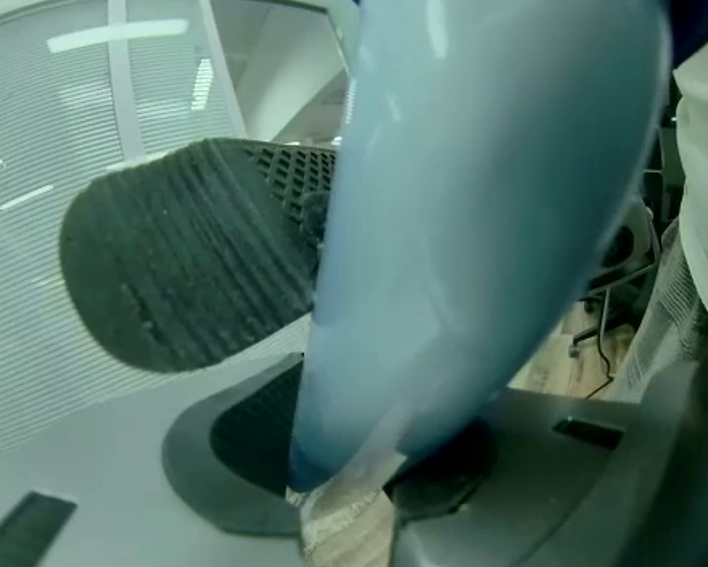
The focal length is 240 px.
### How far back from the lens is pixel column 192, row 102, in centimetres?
71.8 centimetres.

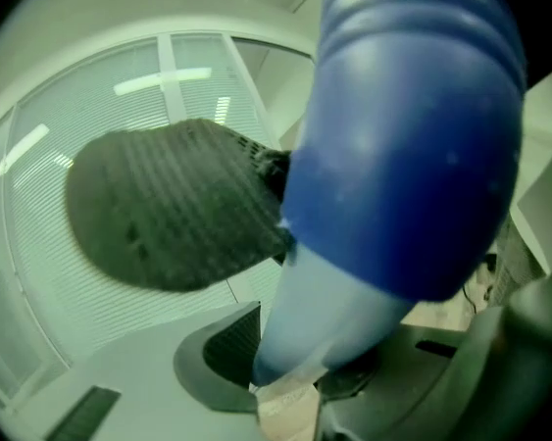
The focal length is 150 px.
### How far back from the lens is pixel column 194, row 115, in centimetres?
60.2 centimetres.

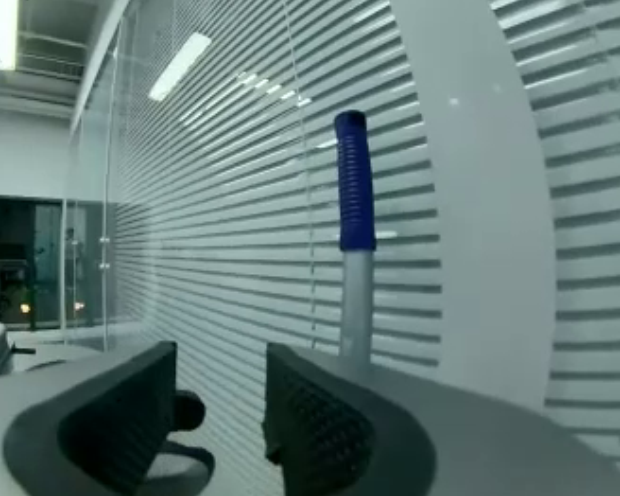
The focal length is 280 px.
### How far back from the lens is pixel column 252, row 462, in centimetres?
40.4 centimetres.

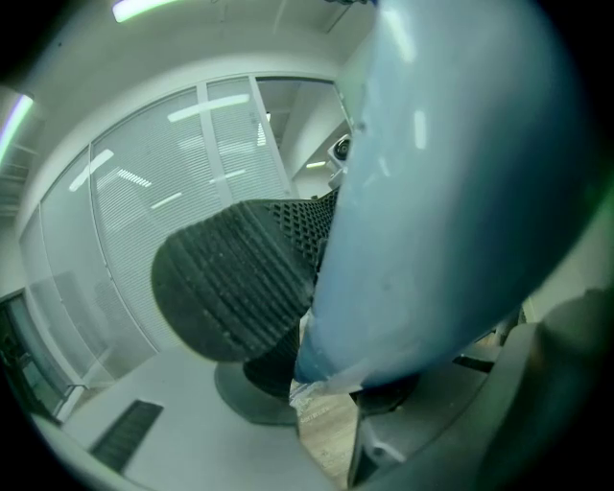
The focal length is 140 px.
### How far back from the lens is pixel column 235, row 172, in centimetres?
96.9 centimetres.

